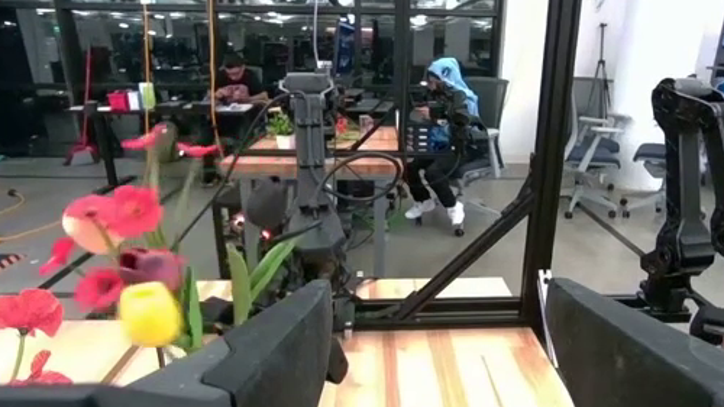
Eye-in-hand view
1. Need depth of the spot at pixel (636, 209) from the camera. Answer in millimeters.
3841 millimeters.
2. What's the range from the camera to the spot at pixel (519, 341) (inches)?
Maybe 29.0 inches.
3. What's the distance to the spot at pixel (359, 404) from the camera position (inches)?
Approximately 24.1 inches.
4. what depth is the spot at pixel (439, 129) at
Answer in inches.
86.5 inches.
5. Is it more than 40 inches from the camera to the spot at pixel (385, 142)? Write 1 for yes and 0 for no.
1
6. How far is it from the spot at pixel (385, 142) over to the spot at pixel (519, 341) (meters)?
My estimate is 1.565 meters.
